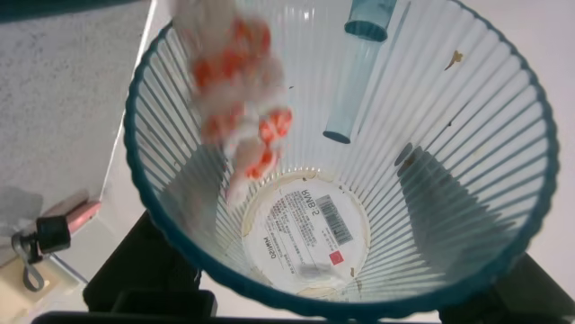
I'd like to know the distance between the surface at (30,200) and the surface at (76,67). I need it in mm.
321 mm
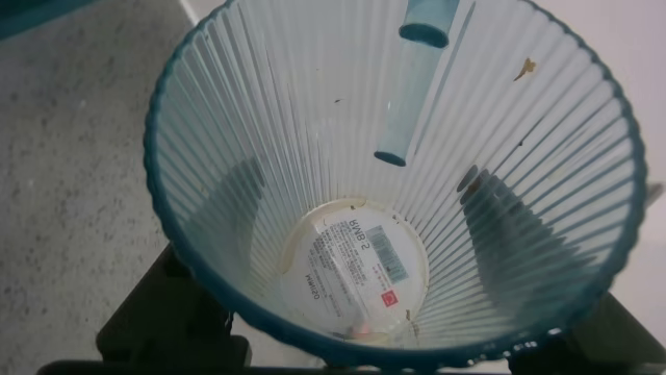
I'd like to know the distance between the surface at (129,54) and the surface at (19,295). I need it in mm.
161 mm
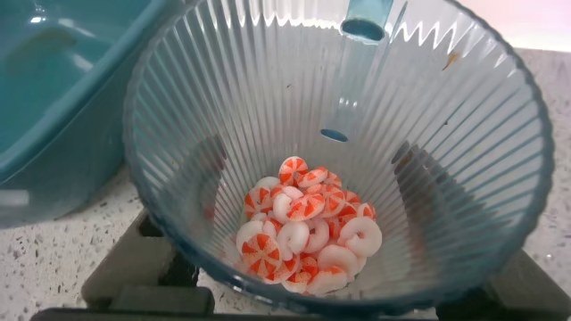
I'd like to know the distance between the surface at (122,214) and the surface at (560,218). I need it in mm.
248 mm
